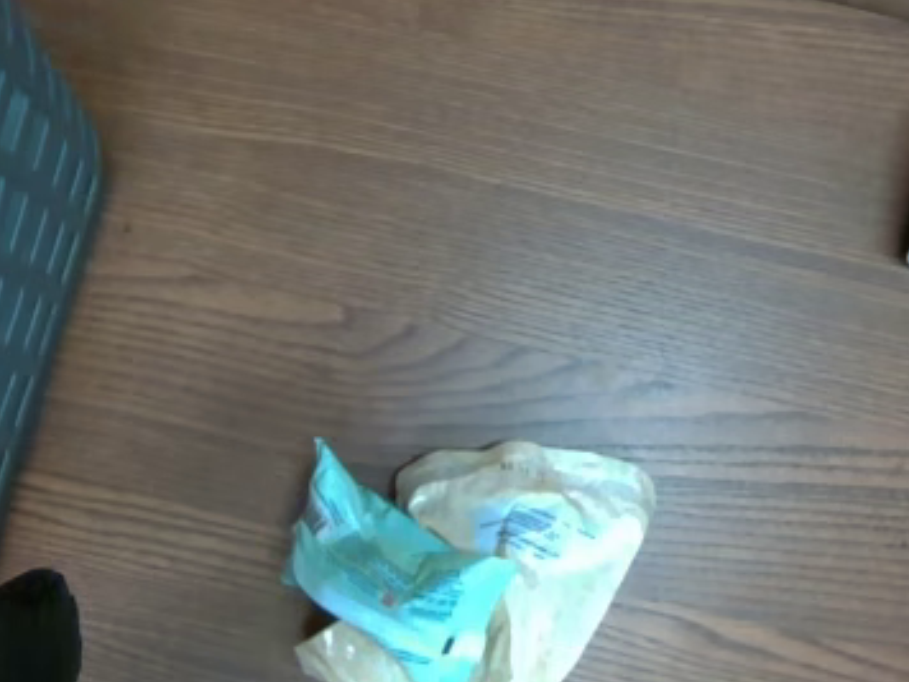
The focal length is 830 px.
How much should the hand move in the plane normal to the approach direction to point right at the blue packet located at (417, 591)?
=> It's 3.9 centimeters to the left and 19.7 centimeters down in the gripper's frame.
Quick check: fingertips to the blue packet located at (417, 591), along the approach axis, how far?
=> Roughly 21.0 centimeters.
